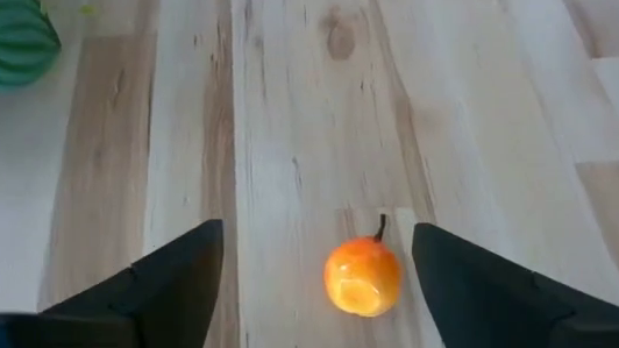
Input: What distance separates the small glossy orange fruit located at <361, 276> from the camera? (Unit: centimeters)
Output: 14.9 centimeters
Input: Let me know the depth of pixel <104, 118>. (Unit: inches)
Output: 7.7 inches
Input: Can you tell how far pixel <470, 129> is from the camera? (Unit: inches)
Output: 8.4 inches
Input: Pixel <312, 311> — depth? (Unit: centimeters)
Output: 16.6 centimeters
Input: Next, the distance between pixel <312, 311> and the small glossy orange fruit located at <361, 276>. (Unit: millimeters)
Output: 33 millimeters
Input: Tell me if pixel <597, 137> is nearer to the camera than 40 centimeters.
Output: Yes
